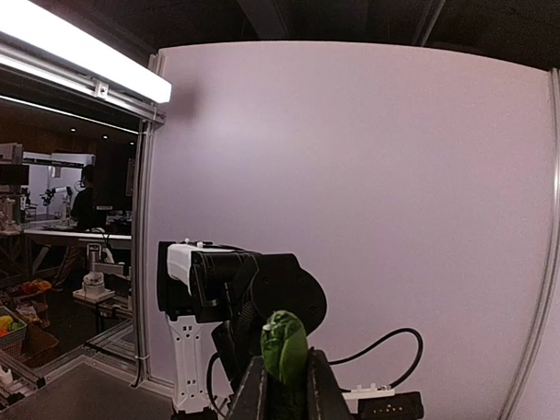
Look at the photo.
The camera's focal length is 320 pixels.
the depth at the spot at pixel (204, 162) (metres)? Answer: About 0.728 m from the camera.
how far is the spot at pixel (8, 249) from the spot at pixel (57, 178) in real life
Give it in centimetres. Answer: About 119.9 cm, straight-line.
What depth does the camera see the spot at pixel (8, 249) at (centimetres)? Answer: That's 240.5 cm.
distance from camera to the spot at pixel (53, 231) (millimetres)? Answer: 775 mm from the camera.
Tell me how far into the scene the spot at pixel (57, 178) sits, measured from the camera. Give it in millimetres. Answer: Roughly 3298 mm from the viewpoint.
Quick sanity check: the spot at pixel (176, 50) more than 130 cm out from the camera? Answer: Nope.
